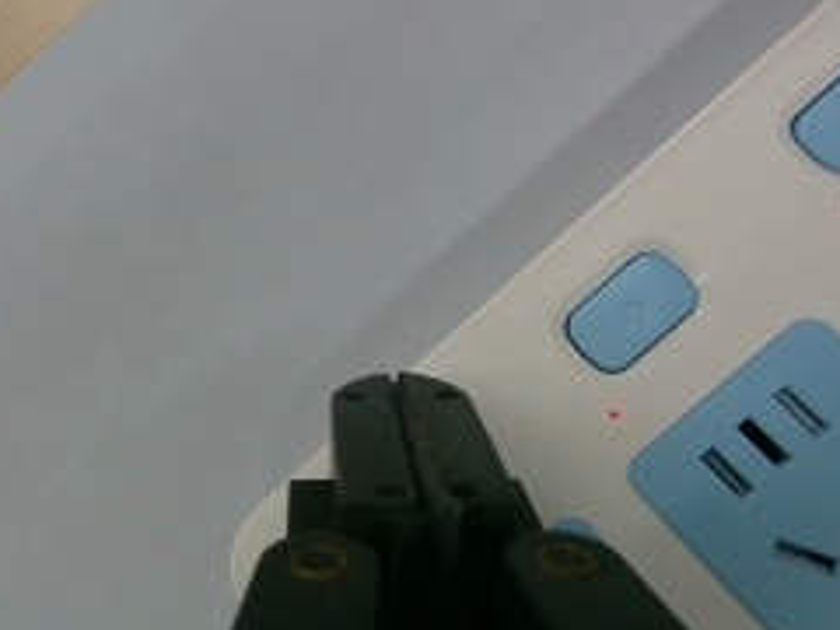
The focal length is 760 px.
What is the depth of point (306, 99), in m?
0.162
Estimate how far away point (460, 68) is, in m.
0.154
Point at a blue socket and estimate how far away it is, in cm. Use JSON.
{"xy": [820, 488], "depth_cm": 10.1}
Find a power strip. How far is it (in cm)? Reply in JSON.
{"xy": [715, 229], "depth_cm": 10.9}
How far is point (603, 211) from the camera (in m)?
0.113
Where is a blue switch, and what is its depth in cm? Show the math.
Location: (631, 309)
Edges: (578, 354), (680, 269)
Apparent span = √((680 - 578)² + (354 - 269)²) = 133 px
True span ≈ 1.9 cm
Distance from the camera = focal length × true span / apparent span = 760 × 1.9 / 133 = 10.9 cm
